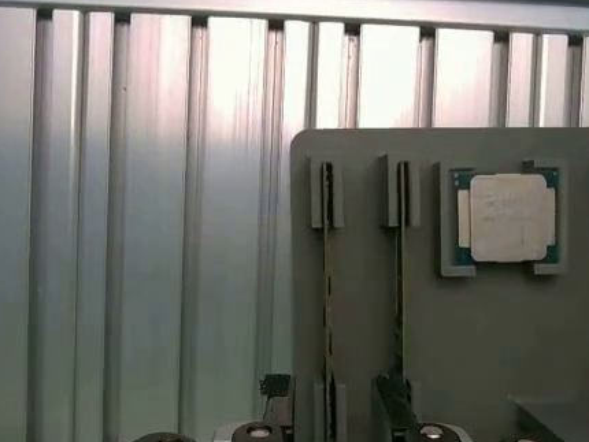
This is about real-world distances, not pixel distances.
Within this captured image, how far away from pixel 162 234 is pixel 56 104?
8.7cm

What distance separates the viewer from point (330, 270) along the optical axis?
0.275 metres

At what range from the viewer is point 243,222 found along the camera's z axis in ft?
0.925

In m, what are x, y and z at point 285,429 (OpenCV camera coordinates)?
(-0.002, 0.043, 0.112)

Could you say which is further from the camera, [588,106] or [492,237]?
[588,106]

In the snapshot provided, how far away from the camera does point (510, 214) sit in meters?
0.263

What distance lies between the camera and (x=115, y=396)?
28.2 centimetres

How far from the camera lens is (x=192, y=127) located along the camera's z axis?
0.282 m

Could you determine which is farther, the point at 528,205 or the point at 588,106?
the point at 588,106

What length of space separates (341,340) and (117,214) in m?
0.133

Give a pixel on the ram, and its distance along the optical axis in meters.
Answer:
[328,283], 0.270 meters

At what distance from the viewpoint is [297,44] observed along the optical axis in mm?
281

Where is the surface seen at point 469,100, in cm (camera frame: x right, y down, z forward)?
(9.2, -6.4, 28.3)

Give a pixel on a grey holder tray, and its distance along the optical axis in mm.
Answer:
[480, 351], 277 mm

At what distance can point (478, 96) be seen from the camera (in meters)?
0.284

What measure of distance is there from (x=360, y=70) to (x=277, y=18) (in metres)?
0.051

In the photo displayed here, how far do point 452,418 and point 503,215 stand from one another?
108mm

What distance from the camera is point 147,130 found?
28.1 cm

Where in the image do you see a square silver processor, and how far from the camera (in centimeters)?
(510, 219), 26.3 centimeters
